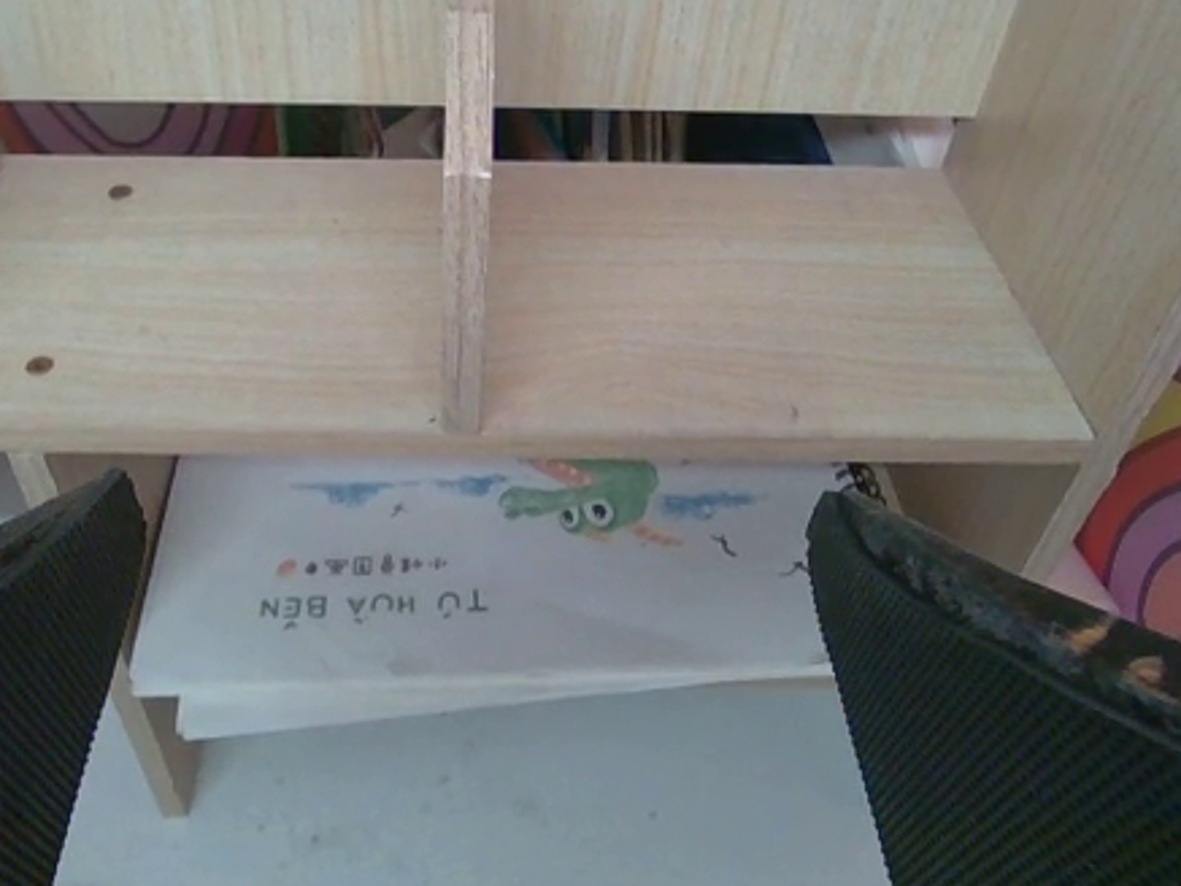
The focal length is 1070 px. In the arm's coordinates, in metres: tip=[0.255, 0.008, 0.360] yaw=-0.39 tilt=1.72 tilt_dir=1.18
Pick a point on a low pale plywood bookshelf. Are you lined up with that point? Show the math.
Low pale plywood bookshelf: pixel (971, 322)
Spot straight below the gripper: (472, 856)
Error right in the picture ≈ 0.160 m
Error up in the picture ≈ 0.173 m
Picture right, in the arm's axes = (cos(yaw), sin(yaw)) = (cos(-0.39), sin(-0.39)) = (0.925, -0.380)
Picture up, in the arm's axes = (-sin(yaw), cos(yaw)) = (0.380, 0.925)
Move = error right * picture right + error up * picture up = 0.160 * (0.925, -0.380) + 0.173 * (0.380, 0.925) = (0.214, 0.099) m
Target = tip + move = (0.255, 0.008) + (0.214, 0.099) = (0.469, 0.107) m
Distance to move = sqrt(0.214^2 + 0.099^2) = 0.236 m
Lined up (within 0.02 m)? 0.236 >= 0.02, so no
